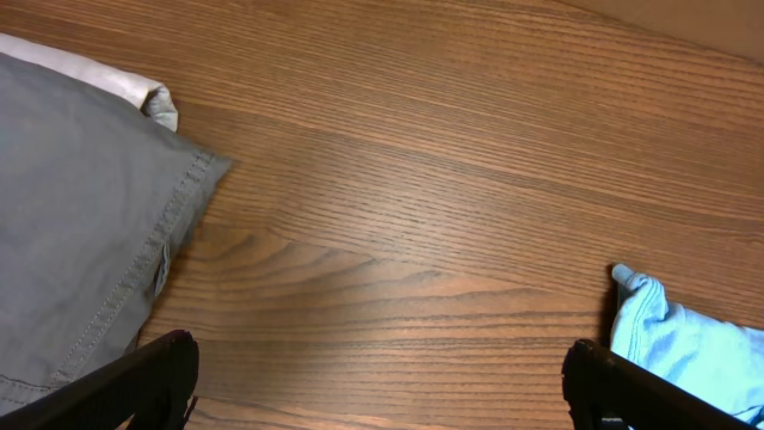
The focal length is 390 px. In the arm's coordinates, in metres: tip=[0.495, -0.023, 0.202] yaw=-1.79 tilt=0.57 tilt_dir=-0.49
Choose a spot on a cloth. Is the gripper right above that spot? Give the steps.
Cloth: pixel (701, 351)
Going straight down, the gripper lands at: (335, 284)
Offset right in the picture ≈ 0.297 m
Offset up in the picture ≈ -0.054 m
Picture right, in the arm's axes = (cos(yaw), sin(yaw)) = (cos(-1.79), sin(-1.79)) = (-0.217, -0.976)
Picture up, in the arm's axes = (-sin(yaw), cos(yaw)) = (0.976, -0.217)
Move = offset right * picture right + offset up * picture up = 0.297 * (-0.217, -0.976) + (-0.054) * (0.976, -0.217) = (-0.117, -0.278) m
Target = tip + move = (0.495, -0.023) + (-0.117, -0.278) = (0.378, -0.301) m
Length of the move = sqrt((-0.117)^2 + (-0.278)^2) = 0.302 m
Lined up (within 0.02 m)? 0.302 >= 0.02, so no
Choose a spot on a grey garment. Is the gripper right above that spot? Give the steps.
Grey garment: pixel (108, 180)
Going straight down, the gripper lands at: (335, 284)
Offset right in the picture ≈ -0.133 m
Offset up in the picture ≈ 0.063 m
Picture right, in the arm's axes = (cos(yaw), sin(yaw)) = (cos(-1.79), sin(-1.79)) = (-0.217, -0.976)
Picture up, in the arm's axes = (-sin(yaw), cos(yaw)) = (0.976, -0.217)
Move = offset right * picture right + offset up * picture up = -0.133 * (-0.217, -0.976) + 0.063 * (0.976, -0.217) = (0.090, 0.116) m
Target = tip + move = (0.495, -0.023) + (0.090, 0.116) = (0.585, 0.093) m
Length of the move = sqrt(0.090^2 + 0.116^2) = 0.147 m
Lined up (within 0.02 m)? 0.147 >= 0.02, so no
